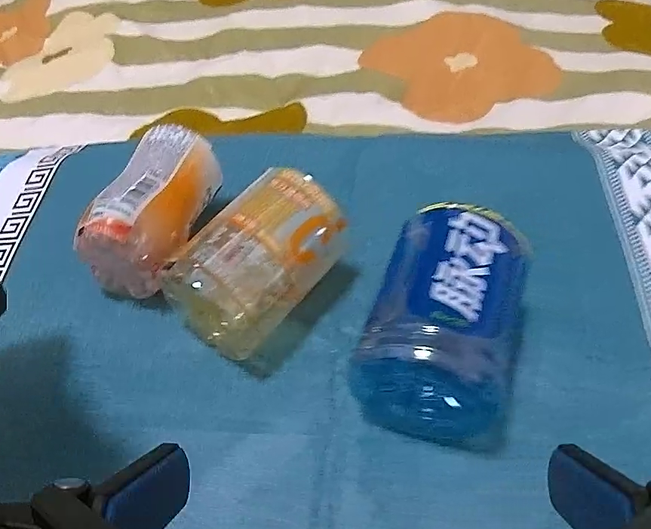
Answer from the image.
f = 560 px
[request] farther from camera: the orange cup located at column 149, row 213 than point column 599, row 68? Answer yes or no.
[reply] No.
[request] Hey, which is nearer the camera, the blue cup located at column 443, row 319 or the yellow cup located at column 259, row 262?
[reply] blue cup
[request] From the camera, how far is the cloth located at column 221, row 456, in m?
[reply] 0.245
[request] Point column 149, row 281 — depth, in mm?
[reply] 288
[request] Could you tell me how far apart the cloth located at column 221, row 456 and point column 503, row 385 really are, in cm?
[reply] 13.0
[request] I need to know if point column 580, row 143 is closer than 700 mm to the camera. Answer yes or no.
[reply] Yes.
